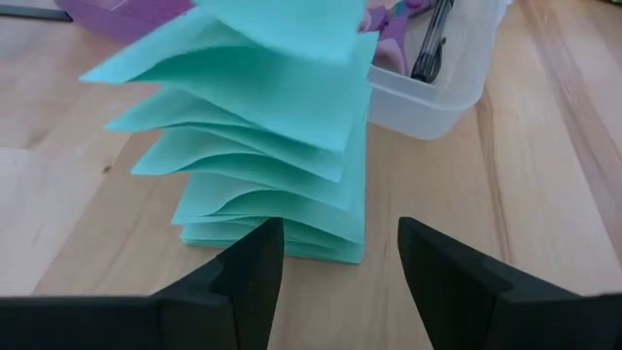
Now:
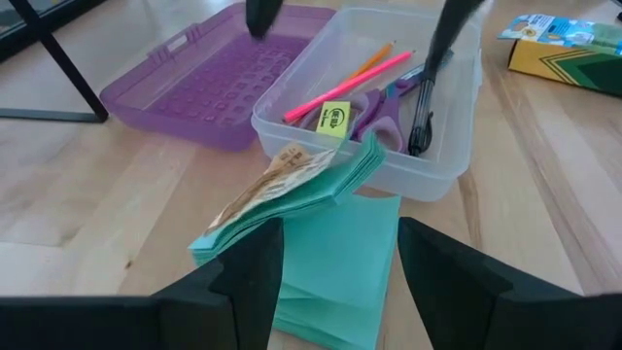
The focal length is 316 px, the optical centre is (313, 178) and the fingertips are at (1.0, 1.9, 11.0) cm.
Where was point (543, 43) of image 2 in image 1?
out of view
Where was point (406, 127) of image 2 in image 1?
[412, 53]
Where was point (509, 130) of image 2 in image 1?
[533, 46]
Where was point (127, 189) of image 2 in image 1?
[101, 93]
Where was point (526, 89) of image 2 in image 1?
[554, 4]
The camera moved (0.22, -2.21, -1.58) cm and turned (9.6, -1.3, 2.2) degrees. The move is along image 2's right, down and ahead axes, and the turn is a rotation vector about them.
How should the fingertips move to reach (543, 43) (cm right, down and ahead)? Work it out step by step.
Same point in image 1: out of view, so can't triangulate
Depth ≈ 25.9 cm
Right of the camera ≈ 19.2 cm
Down from the camera ≈ -11.2 cm
From the fingertips = (right, down, depth) − fingertips = (19.2, -11.2, 25.9) − (1.0, 1.9, 11.0) = (18.2, -13.1, 14.9) cm
Is that point where the fingertips would close? no
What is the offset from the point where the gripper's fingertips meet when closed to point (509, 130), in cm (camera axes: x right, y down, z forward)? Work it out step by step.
Same point in image 1: (533, 46)
Lens distortion: small
Corrected for the turn = (533, 46) rotated by (-9.6, 1.3, -2.2) degrees = (527, 95)
Disparity in y = 95 − 130 = -35 px
Pixels from centre = 95 − 178 = -83 px
Depth = (focal length × move down − pixels from centre × move ahead) / disparity = (316 × (-2.21) − (-83) × (-1.58)) / (-35) = (-698.36 − 131.14) / (-35) = -829.5 / (-35) = 23.7 cm
Right of the camera ≈ 14.9 cm
Down from the camera ≈ -3.6 cm
From the fingertips = (right, down, depth) − fingertips = (14.9, -3.6, 23.7) − (1.0, 1.9, 11.0) = (13.9, -5.5, 12.7) cm
Is that point where the fingertips would close? no
